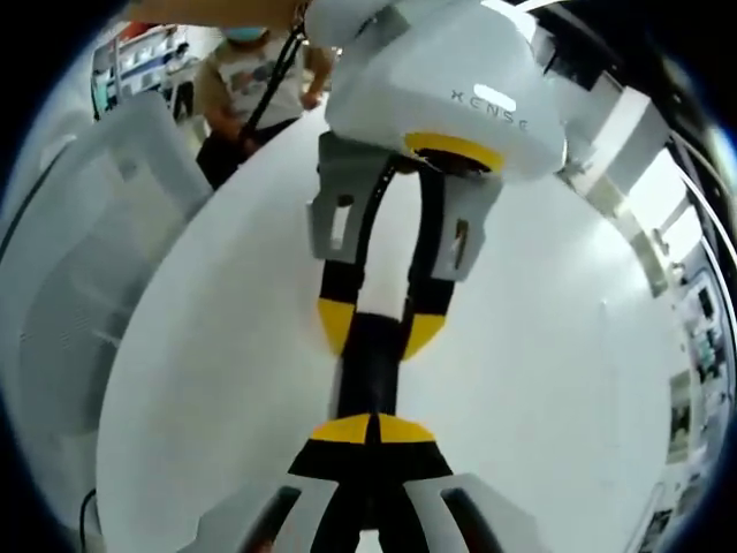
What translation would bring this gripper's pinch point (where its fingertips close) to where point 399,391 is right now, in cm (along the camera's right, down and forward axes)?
(1.0, 1.3, 3.7)

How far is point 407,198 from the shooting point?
0.26m

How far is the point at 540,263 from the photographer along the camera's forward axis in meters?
0.27

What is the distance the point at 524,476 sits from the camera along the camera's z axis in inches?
5.52

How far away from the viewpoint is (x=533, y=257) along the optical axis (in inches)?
10.55

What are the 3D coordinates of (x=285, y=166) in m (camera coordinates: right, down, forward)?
(-0.104, -0.160, 0.258)

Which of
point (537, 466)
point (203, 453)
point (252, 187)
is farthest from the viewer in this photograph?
point (252, 187)

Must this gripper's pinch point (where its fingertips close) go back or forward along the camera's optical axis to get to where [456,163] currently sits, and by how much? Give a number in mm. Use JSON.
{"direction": "back", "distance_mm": 76}

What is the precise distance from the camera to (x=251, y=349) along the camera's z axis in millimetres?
158

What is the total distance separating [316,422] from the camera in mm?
144

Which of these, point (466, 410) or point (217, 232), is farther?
point (217, 232)

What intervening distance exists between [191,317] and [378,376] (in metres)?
0.15

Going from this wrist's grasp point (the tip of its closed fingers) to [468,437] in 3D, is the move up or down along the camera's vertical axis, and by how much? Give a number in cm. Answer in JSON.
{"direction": "down", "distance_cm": 5.4}

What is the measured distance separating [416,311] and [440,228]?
0.161ft

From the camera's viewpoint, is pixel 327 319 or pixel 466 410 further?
pixel 466 410

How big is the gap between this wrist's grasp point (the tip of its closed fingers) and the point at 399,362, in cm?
4.3

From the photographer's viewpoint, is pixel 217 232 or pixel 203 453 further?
pixel 217 232

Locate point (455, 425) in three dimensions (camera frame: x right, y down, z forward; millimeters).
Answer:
(65, 98, 158)

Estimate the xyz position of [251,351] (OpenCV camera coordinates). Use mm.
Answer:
(-84, 40, 157)

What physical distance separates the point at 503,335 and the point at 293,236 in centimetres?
21.6

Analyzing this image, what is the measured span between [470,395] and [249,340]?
0.17 meters

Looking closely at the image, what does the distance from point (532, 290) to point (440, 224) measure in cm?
19.9

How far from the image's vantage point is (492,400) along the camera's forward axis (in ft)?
0.56

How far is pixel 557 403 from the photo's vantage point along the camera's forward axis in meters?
0.18

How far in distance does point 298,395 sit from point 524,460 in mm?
203

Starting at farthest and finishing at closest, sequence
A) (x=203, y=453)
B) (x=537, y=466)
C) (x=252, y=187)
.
(x=252, y=187) → (x=537, y=466) → (x=203, y=453)

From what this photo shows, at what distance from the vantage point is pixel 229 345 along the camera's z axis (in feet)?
0.51
